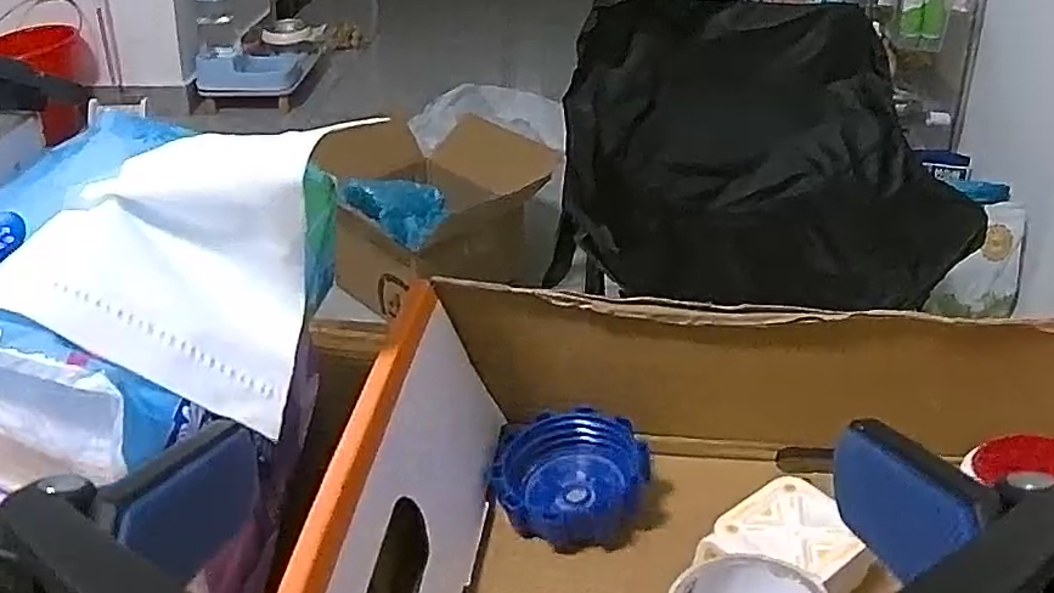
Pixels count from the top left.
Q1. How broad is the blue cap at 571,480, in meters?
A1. Approximately 0.053 m.

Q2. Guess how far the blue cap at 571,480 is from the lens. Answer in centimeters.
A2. 29.3 cm.

